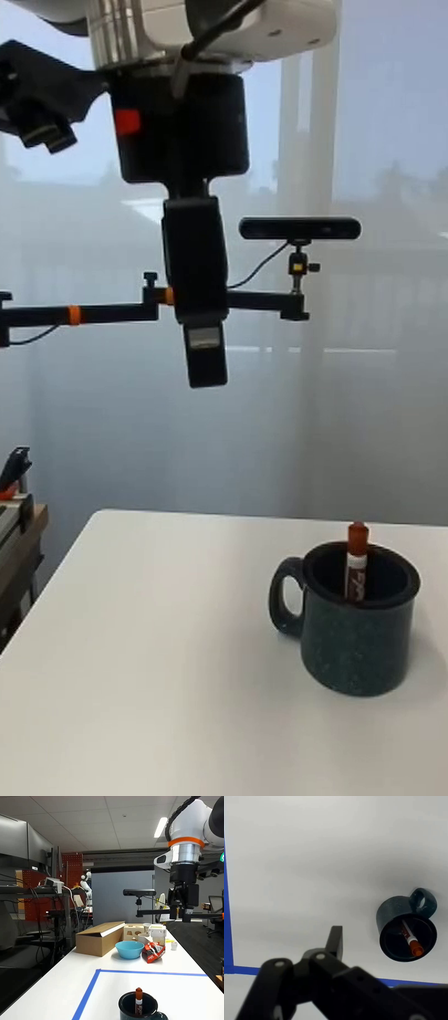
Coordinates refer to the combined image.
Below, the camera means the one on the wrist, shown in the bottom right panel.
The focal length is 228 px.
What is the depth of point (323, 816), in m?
0.387
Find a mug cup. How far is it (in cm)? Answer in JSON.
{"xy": [393, 920], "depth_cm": 38.8}
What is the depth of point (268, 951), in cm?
50.9
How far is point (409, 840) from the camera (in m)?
0.412
